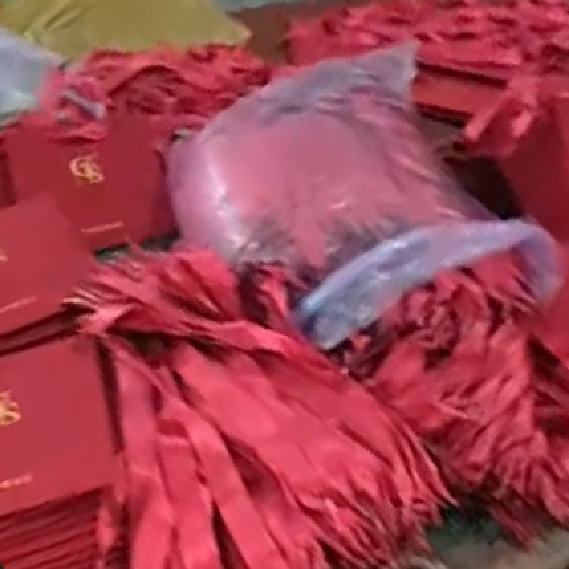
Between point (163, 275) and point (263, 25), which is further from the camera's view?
point (263, 25)

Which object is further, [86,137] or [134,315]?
[86,137]

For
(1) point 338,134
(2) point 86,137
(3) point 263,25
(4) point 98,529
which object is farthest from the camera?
(3) point 263,25

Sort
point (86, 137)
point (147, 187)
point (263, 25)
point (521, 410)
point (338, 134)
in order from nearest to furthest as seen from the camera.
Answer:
point (521, 410) → point (338, 134) → point (86, 137) → point (147, 187) → point (263, 25)

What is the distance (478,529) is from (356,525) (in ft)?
0.340

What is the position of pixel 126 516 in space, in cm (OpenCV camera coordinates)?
(-9.5, 14.0, 51.4)

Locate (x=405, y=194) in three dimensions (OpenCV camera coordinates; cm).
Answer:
(9.0, -6.7, 64.2)

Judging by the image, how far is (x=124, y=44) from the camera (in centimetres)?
109.5

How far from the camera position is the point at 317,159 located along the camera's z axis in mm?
733

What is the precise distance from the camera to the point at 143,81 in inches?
36.71

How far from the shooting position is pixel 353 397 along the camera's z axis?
1.783 ft

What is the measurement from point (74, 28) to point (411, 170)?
1.801ft

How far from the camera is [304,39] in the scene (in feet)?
3.582

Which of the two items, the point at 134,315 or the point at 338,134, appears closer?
the point at 134,315

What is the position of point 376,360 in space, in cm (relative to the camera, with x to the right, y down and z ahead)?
(6.2, 5.1, 58.4)

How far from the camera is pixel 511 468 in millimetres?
548

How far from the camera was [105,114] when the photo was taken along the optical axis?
83.1 centimetres

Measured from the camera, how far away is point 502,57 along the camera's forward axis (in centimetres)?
101.4

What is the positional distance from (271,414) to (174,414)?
63mm

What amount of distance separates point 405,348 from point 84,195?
1.361 feet

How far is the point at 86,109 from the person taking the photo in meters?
0.826

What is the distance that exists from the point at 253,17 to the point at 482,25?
0.938 ft

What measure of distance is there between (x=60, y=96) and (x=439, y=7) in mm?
568
